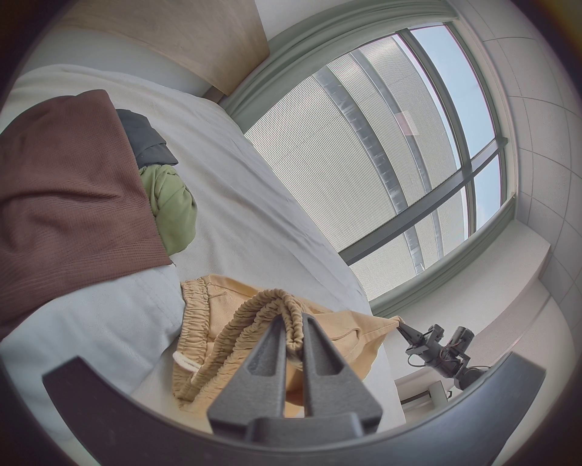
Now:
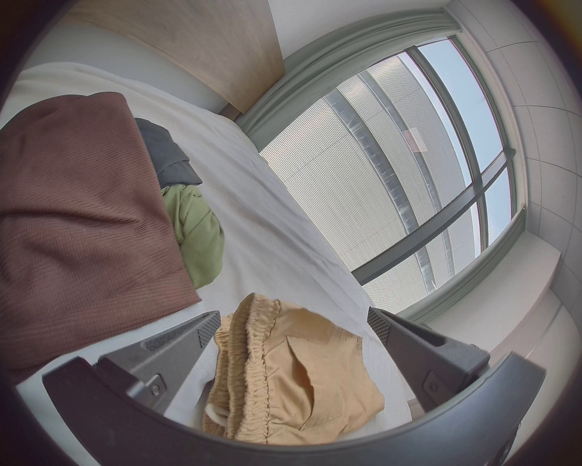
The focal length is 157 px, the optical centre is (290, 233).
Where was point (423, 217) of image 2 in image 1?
[414, 200]
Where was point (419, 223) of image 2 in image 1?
[409, 205]
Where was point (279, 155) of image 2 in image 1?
[265, 136]
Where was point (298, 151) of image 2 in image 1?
[284, 132]
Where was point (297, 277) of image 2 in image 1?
[274, 251]
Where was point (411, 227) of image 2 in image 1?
[401, 209]
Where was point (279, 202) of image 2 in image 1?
[262, 182]
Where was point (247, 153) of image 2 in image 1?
[230, 134]
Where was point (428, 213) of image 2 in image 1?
[418, 196]
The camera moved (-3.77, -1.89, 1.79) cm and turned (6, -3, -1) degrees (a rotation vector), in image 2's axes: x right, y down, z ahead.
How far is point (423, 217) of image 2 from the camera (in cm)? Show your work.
Match in image 1: (414, 200)
Lens distortion: too large to triangulate
Depth ≈ 118.1 cm
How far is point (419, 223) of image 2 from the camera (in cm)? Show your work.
Match in image 1: (409, 205)
Lens distortion: too large to triangulate
Depth ≈ 120.7 cm
